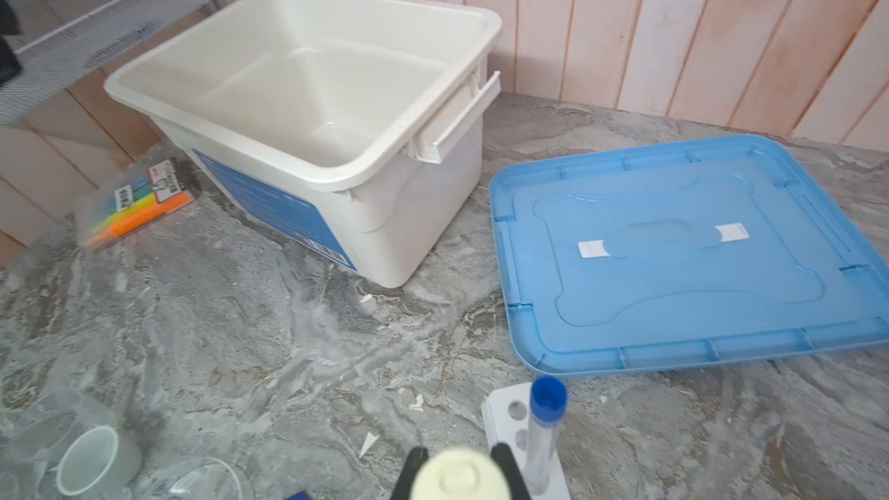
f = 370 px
The estimated distance from the blue lid seen at (701, 260) to the white rack seen at (494, 415) is 253 mm.
Side to side, the width of the blue lid is about 340 mm.
The z-distance from the camera to the blue lid is 362 mm.
